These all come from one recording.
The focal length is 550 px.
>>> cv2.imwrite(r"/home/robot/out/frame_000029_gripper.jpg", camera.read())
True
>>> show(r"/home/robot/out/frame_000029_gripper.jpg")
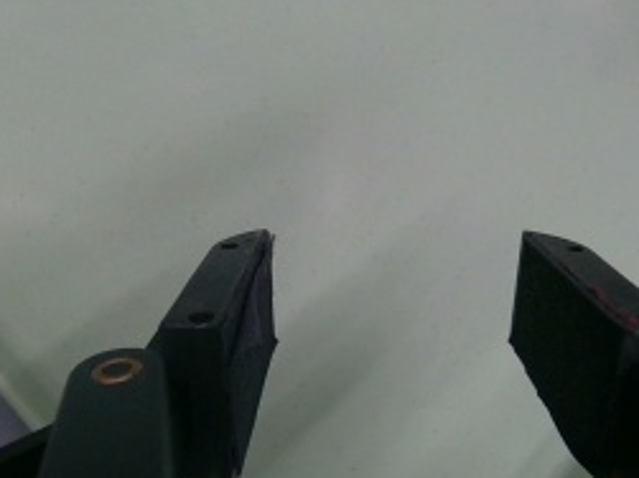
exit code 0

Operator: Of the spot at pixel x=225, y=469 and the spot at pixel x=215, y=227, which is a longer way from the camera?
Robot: spot at pixel x=215, y=227
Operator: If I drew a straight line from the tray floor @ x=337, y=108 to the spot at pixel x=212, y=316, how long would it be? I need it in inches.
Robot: 4.5
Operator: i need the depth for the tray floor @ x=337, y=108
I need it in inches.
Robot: 6.9
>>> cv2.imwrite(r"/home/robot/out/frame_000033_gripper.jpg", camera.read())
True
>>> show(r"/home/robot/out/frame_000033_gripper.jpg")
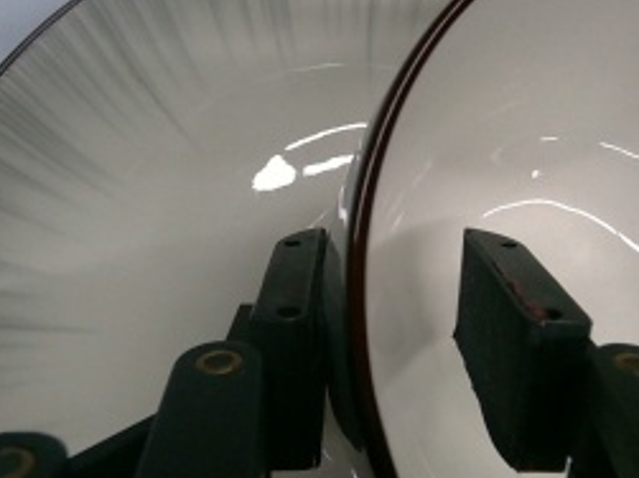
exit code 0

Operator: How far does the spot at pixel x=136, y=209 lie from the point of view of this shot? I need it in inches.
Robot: 4.7
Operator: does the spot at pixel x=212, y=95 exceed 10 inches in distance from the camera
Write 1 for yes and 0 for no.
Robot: 0
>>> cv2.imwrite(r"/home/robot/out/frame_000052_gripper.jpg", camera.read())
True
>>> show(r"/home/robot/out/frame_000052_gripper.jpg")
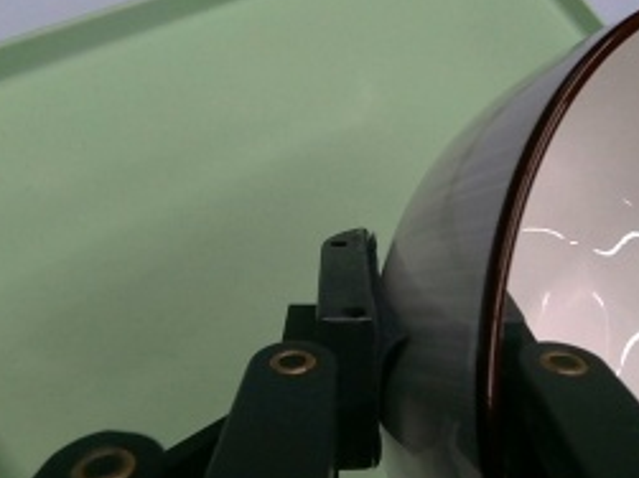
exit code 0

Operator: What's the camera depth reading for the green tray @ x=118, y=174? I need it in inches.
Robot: 8.2
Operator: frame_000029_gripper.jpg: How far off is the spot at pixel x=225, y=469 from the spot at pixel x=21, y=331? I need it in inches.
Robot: 3.5
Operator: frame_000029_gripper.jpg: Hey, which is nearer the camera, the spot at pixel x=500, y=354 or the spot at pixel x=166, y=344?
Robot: spot at pixel x=166, y=344
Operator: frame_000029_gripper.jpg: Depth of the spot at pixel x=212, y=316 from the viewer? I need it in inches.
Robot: 3.1
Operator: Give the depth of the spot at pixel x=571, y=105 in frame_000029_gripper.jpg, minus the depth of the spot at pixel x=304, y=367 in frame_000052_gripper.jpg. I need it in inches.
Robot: 4.7
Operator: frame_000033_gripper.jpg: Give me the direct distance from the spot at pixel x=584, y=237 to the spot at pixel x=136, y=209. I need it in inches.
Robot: 4.1
